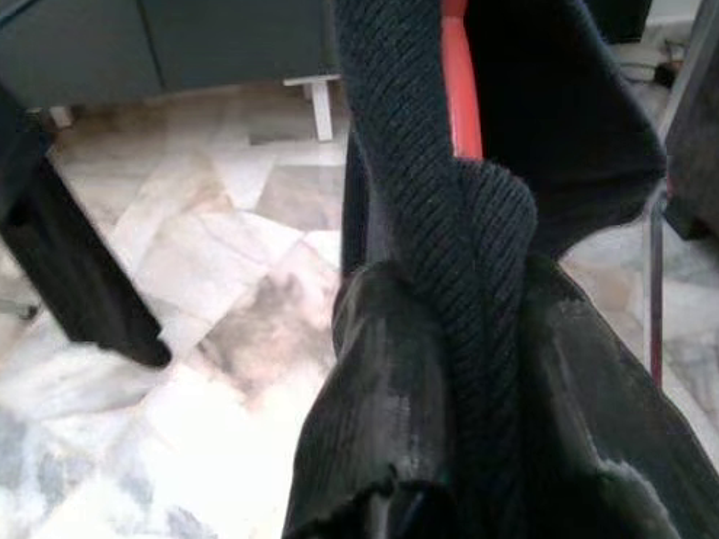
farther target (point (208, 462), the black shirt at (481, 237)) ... point (208, 462)
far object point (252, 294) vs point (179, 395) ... point (252, 294)
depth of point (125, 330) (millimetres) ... 830
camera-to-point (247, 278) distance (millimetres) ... 1201
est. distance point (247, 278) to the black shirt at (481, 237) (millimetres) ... 1156
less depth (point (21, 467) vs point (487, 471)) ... point (487, 471)
